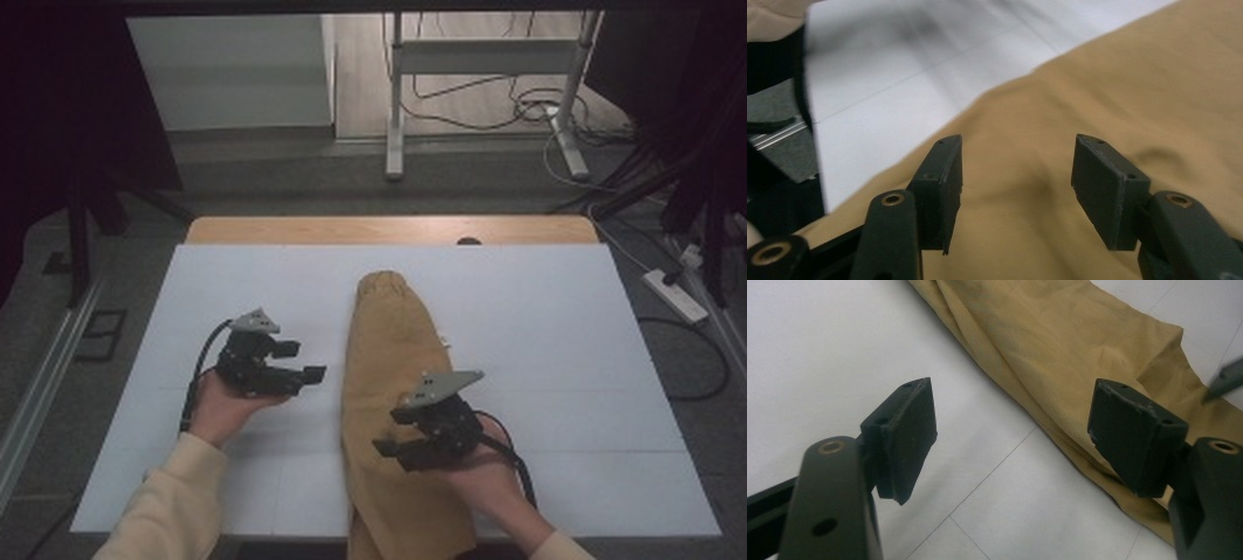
Who's farther from the camera here, the tan fabric at [1098, 105] or point [944, 193]?
[A] the tan fabric at [1098, 105] [B] point [944, 193]
Answer: [A] the tan fabric at [1098, 105]
Along the camera's viewing axis, how much farther is point [1086, 115] than point [1109, 255]?
[A] 1.0 inches [B] 1.8 inches
Answer: [B] 1.8 inches
Would point [1029, 252] be farther from the viewpoint than point [1061, 160]?
[A] Yes [B] No
Answer: [B] No
which of point [830, 206] and point [793, 34] does the camera see from farther away
[A] point [793, 34] [B] point [830, 206]
Answer: [A] point [793, 34]
How distant is point [944, 193] from the tan fabric at [1098, 105]?
[A] 5.2 inches [B] 46.6 inches [C] 10.9 inches [D] 22.5 inches
Answer: [A] 5.2 inches
